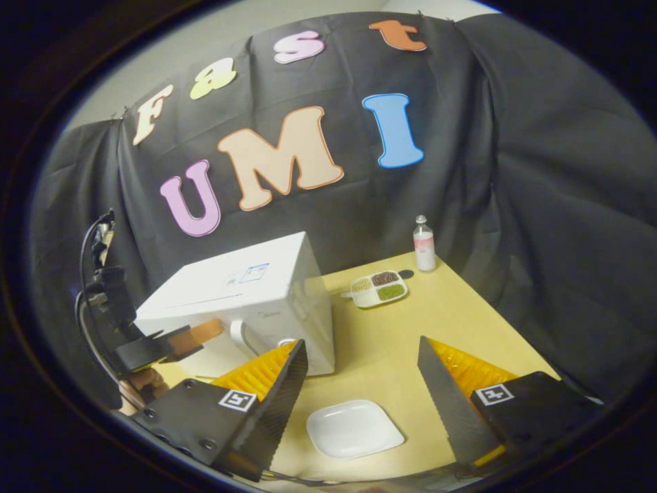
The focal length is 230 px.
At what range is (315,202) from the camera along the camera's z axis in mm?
705

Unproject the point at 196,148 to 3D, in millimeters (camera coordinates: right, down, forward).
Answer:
(-504, -404, 620)

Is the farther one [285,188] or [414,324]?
[285,188]

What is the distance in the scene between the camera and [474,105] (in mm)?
507

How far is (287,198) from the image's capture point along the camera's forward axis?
27.48 inches

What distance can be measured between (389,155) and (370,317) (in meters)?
0.562

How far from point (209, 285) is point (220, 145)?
0.552m

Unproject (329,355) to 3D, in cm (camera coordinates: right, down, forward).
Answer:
(-0.4, 23.7, 37.4)

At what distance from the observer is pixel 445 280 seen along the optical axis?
549mm

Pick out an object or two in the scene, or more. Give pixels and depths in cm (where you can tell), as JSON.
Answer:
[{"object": "empty white plate", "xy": [354, 428]}, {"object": "yellow table", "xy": [454, 322], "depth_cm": 39.6}, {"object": "small bottle", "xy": [424, 242], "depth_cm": 58.2}]

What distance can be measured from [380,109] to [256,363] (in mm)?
770

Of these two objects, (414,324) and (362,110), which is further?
(362,110)

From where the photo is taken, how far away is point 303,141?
2.035 feet

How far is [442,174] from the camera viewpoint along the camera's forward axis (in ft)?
2.104

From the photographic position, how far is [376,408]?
26.4 centimetres

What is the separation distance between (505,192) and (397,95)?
0.560 meters

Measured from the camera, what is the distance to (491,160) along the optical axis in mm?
586

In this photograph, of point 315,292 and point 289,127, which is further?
point 289,127
